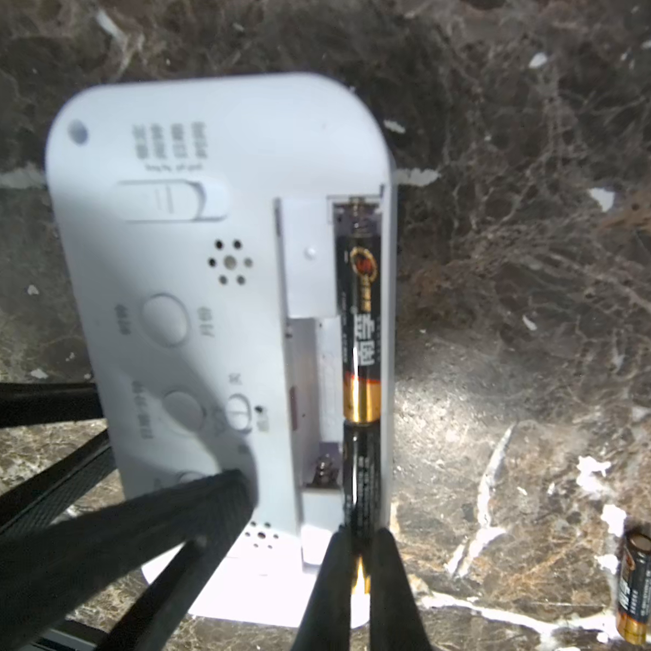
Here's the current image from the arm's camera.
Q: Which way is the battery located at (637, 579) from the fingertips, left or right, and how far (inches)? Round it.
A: right: 4in
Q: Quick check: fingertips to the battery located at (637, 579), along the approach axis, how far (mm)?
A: 22mm
